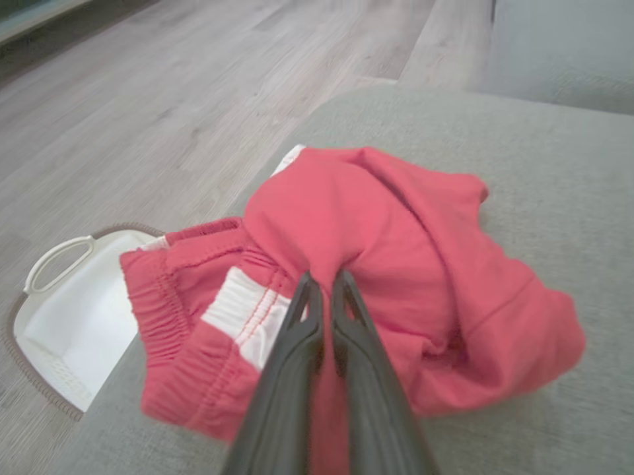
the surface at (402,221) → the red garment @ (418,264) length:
2 cm
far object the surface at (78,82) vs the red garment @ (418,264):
the surface at (78,82)
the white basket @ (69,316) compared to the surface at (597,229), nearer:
the surface at (597,229)
